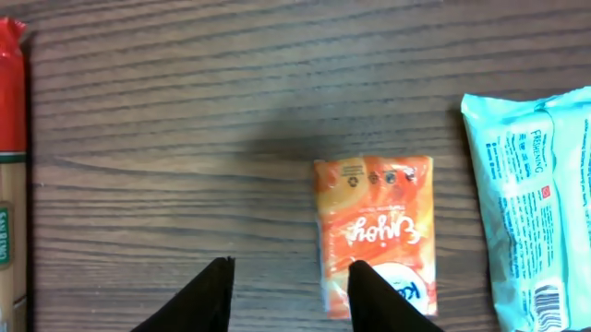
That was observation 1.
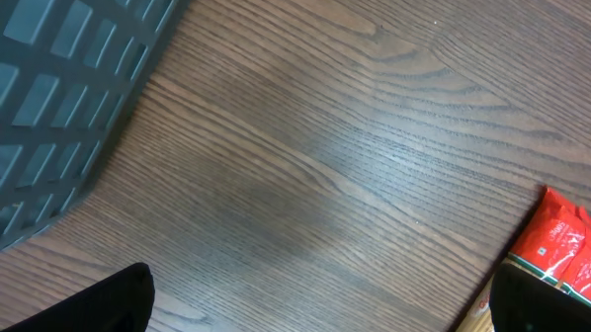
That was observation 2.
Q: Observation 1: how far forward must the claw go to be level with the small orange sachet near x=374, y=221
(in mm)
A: 40 mm
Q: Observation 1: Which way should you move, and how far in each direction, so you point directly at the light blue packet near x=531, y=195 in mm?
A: 107 mm to the right / 4 mm up
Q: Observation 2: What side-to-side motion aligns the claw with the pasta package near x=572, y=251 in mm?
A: 200 mm to the right
